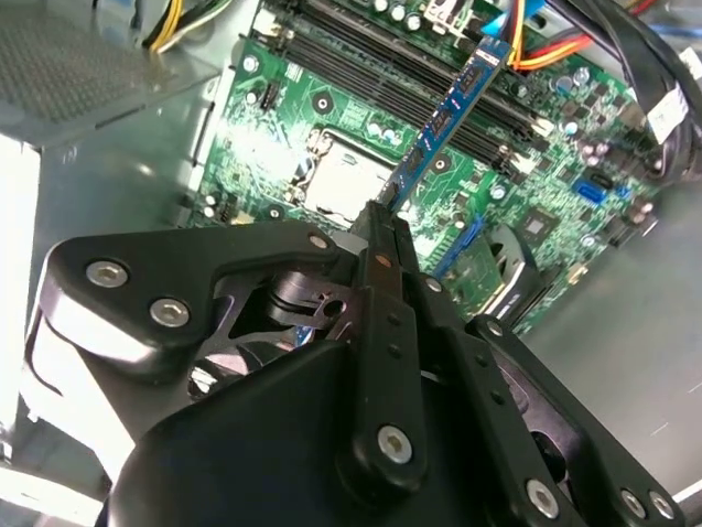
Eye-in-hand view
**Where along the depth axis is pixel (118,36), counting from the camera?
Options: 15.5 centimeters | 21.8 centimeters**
21.8 centimeters

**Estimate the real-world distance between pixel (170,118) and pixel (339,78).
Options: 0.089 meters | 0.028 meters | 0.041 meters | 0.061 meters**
0.089 meters

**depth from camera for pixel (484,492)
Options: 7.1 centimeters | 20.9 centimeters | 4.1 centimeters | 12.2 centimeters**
7.1 centimeters

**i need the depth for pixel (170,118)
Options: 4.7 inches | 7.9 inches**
7.9 inches

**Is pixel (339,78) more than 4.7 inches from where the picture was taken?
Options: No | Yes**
Yes

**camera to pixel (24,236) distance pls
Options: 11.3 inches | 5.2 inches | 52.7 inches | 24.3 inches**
5.2 inches

